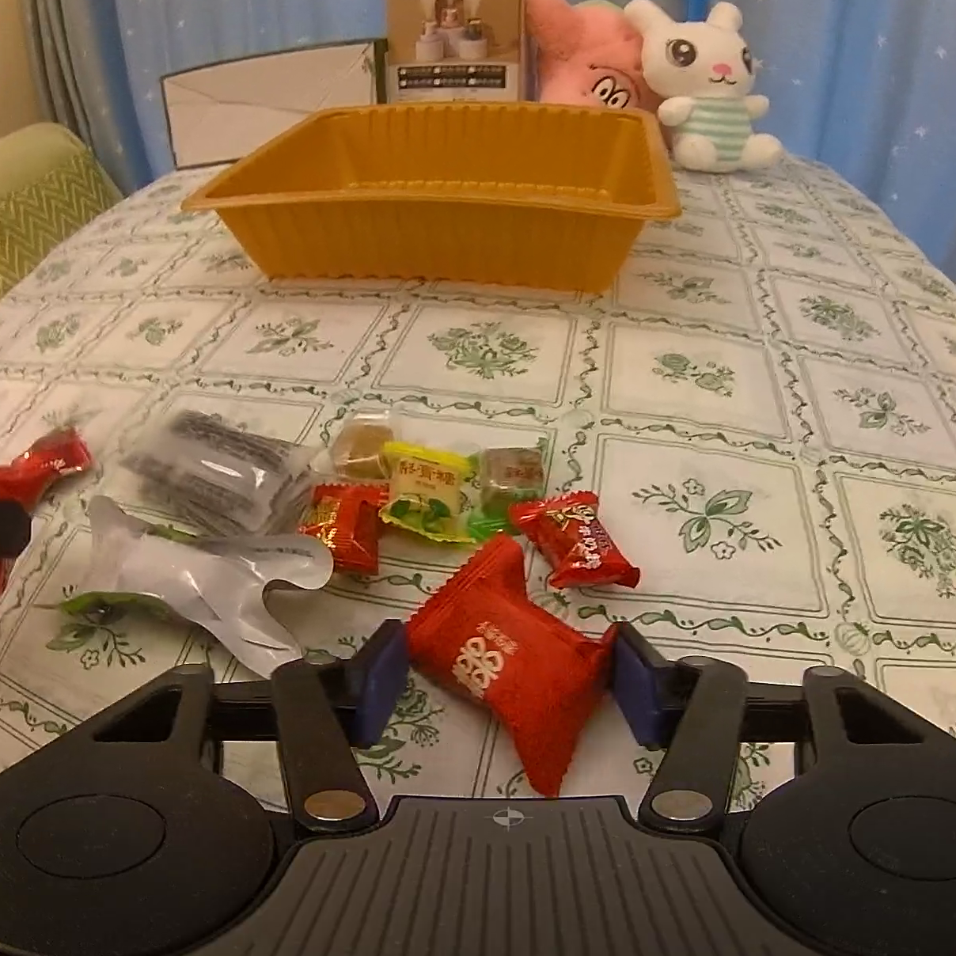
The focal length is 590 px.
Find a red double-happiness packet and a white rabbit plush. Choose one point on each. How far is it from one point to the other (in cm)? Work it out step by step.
Red double-happiness packet: pixel (479, 636), depth ~ 14.7 cm
White rabbit plush: pixel (699, 68), depth ~ 41.2 cm
Gap across the image ~ 45.5 cm
Depth gap = 41.2 - 14.7 = 26.5 cm
Total distance = sqrt(gap across the image**2 + depth gap**2) = sqrt(45.5**2 + 26.5**2) = 52.7 cm
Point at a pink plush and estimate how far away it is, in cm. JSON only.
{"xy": [589, 47], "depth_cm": 45.0}
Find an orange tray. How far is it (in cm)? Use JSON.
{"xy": [361, 211], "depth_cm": 27.3}
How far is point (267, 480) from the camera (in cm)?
19.2
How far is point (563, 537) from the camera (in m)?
0.178
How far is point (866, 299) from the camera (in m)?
0.327
